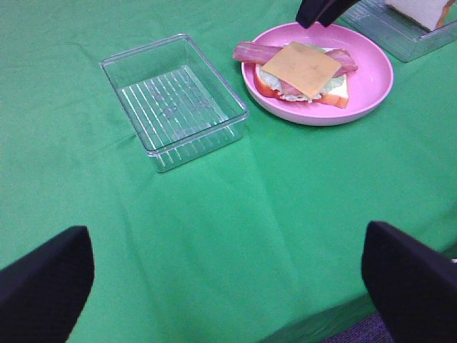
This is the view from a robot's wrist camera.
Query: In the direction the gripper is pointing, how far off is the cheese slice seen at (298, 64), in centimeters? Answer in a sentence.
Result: Moving straight along its axis, the tool tip reaches the level of the cheese slice seen at (298, 64) after 40.5 centimeters.
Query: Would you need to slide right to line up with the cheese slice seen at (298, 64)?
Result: Yes.
